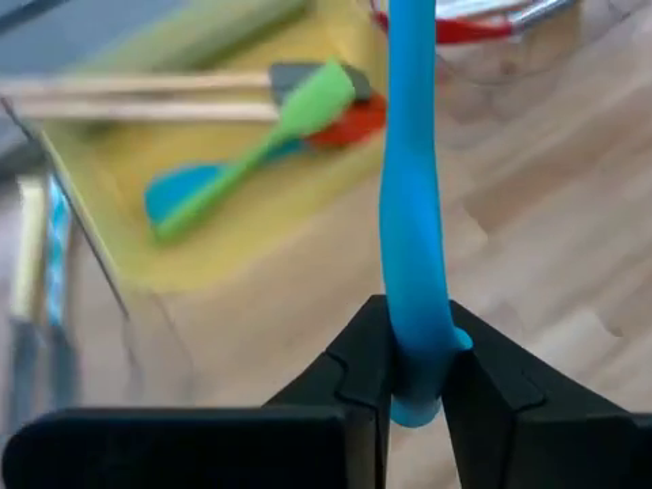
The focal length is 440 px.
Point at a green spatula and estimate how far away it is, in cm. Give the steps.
Position in the image: (319, 99)
Edges: (160, 239), (348, 74)
Size in the image = sqrt((348 - 160)^2 + (239 - 74)^2) = 250 px
Physical size: about 20.2 cm
Depth = focal length * physical size / size in the image = 440 * 20.2 / 250 = 35.6 cm
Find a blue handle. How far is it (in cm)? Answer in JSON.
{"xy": [431, 341], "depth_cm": 8.8}
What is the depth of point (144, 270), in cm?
35.5
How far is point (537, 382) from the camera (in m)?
0.07
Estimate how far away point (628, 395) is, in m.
0.32
